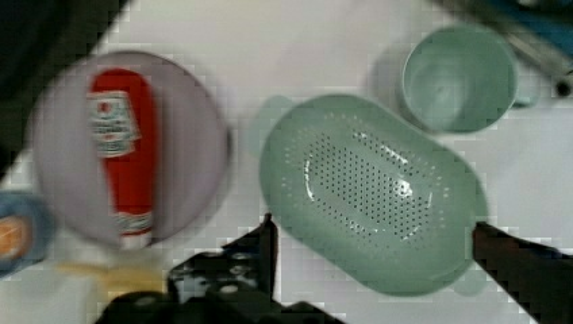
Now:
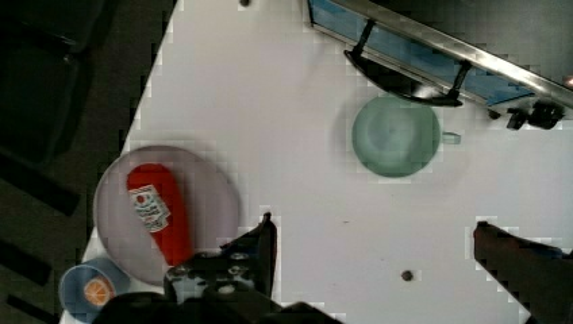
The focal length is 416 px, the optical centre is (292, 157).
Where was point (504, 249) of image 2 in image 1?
on the gripper
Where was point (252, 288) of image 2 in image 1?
on the gripper
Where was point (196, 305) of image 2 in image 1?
on the gripper
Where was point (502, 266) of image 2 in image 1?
on the gripper
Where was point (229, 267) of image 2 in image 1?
on the gripper
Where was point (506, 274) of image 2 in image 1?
on the gripper
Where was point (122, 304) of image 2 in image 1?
on the gripper
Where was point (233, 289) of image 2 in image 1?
on the gripper
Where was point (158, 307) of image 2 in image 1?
on the gripper
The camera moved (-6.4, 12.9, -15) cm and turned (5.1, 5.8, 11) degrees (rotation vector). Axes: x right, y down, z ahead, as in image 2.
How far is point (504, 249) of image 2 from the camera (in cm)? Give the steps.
In image 1: it moves with the camera, so can't triangulate
Depth ≈ 14.9 cm
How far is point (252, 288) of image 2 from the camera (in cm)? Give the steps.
In image 1: it moves with the camera, so can't triangulate
Depth ≈ 10.3 cm
